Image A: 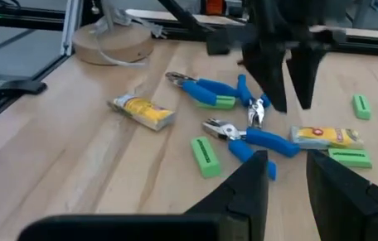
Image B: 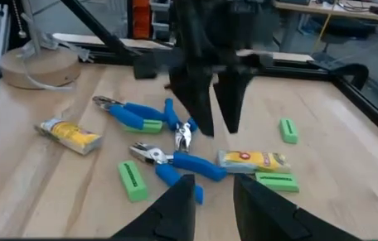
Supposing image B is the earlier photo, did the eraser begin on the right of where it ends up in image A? No.
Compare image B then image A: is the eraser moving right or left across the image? Right.
